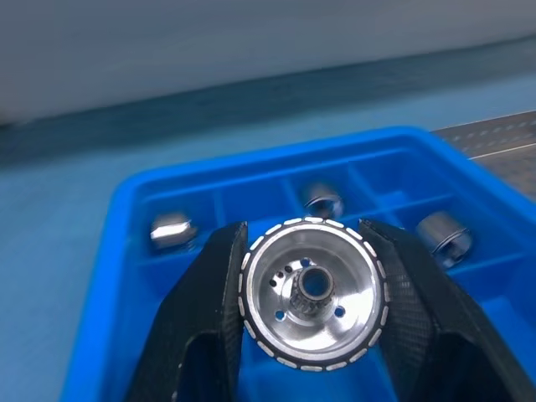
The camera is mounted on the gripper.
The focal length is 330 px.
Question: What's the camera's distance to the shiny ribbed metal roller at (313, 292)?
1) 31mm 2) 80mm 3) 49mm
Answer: 2) 80mm

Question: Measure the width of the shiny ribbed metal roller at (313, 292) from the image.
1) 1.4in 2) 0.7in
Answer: 1) 1.4in

